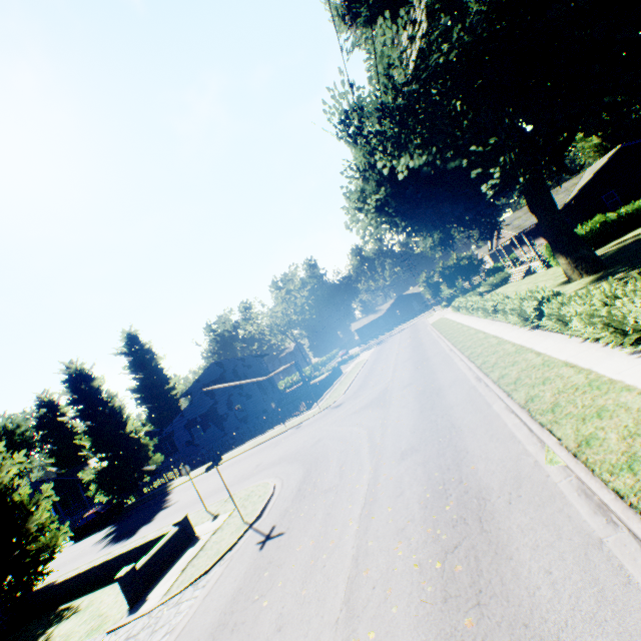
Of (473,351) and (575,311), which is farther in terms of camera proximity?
(473,351)

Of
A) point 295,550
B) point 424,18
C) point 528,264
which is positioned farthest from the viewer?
point 528,264

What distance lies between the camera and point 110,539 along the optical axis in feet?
68.6

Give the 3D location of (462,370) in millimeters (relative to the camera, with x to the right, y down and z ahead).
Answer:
(6488, 2270, 14672)

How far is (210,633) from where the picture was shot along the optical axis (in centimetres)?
650

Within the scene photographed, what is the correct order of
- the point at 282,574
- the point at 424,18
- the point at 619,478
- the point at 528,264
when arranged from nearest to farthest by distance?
the point at 619,478 → the point at 282,574 → the point at 424,18 → the point at 528,264

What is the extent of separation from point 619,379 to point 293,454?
13420 millimetres

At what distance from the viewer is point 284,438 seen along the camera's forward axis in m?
21.8

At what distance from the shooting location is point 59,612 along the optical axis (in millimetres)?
12742

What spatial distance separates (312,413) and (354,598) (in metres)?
19.4

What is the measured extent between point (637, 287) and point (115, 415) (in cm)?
4026

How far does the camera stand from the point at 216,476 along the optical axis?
21.9 meters

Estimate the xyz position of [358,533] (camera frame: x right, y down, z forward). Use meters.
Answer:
(0.83, 4.69, 7.06)

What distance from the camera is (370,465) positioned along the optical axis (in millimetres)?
10141

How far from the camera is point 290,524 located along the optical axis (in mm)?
9188

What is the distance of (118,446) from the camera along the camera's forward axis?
31.4 meters

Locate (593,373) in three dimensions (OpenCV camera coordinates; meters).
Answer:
(6.78, 1.31, 7.96)

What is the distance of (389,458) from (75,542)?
33006 millimetres

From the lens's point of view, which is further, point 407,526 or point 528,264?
point 528,264

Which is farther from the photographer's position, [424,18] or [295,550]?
[424,18]

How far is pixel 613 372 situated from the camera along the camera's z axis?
754 centimetres

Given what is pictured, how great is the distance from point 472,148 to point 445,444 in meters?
13.6

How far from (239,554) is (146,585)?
12.5ft
